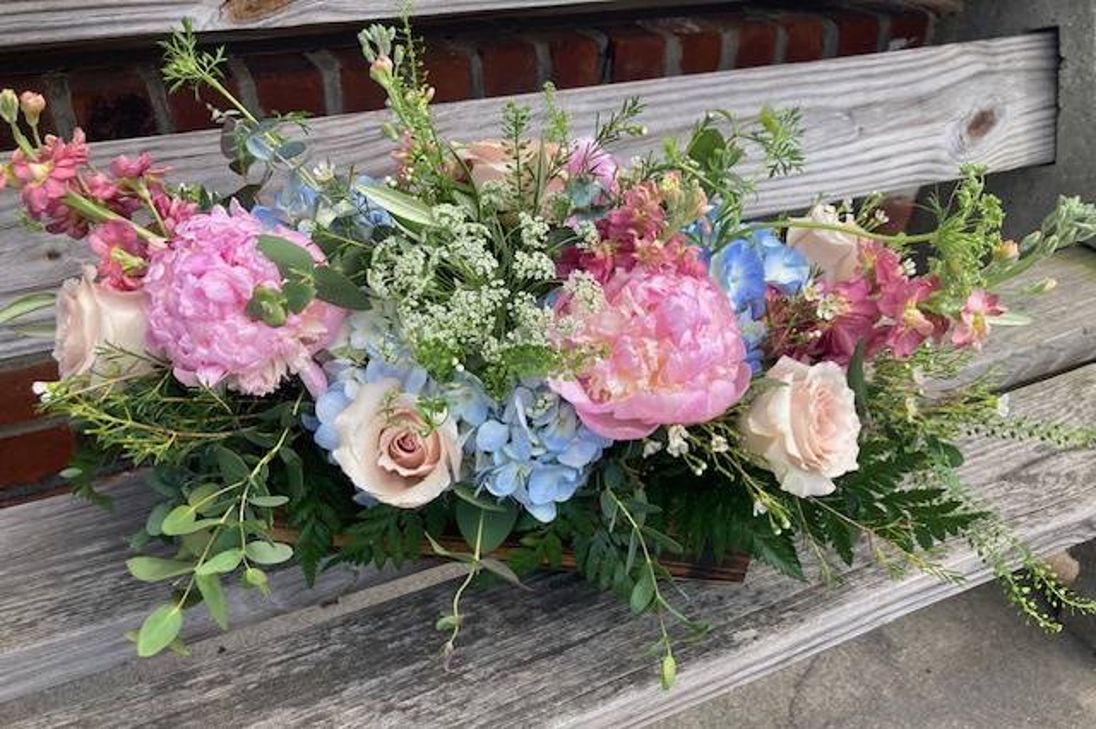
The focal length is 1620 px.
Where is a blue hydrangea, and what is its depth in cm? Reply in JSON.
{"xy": [535, 450], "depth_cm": 100.6}
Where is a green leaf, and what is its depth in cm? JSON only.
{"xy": [399, 204], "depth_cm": 100.3}
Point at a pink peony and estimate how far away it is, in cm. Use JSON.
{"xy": [656, 355], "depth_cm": 97.1}
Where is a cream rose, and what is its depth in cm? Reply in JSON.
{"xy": [805, 426], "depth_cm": 99.6}
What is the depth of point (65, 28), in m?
1.251
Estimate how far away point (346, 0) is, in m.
1.345
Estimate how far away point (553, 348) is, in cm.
97.9
